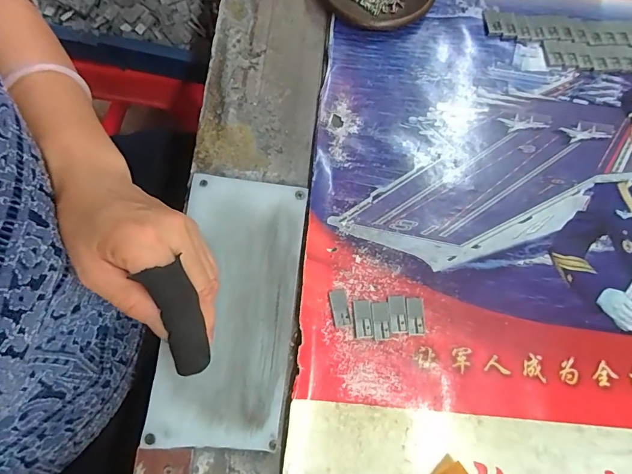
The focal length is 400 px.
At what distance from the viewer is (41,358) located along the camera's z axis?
0.846 ft

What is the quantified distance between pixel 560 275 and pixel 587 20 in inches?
10.25

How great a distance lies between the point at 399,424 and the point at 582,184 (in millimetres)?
254

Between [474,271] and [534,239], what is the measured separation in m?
0.059

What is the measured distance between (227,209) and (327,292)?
0.334 ft

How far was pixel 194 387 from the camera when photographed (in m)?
0.288

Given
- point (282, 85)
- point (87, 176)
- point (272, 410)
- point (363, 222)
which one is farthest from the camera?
point (282, 85)

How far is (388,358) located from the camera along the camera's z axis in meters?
0.304

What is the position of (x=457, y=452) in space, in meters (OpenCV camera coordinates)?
(0.101, 0.154, 0.290)

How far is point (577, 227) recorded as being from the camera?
0.339 metres

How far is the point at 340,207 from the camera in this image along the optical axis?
1.099 feet

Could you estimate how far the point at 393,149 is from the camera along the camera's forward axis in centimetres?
35.1

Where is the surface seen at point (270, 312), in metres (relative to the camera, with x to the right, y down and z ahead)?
(-0.034, 0.056, 0.302)

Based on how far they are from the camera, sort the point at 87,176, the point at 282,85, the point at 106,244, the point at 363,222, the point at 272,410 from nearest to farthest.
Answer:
the point at 106,244, the point at 87,176, the point at 272,410, the point at 363,222, the point at 282,85

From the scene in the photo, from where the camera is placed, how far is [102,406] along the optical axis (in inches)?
13.21

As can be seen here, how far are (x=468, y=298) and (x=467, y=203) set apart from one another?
0.080 m

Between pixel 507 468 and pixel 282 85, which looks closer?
pixel 507 468

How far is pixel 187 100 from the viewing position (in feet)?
1.949

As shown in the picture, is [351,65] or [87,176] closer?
[87,176]

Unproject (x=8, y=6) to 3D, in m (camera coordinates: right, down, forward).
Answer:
(-0.221, -0.165, 0.291)

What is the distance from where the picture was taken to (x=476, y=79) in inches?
14.82

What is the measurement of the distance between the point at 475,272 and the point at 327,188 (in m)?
0.138
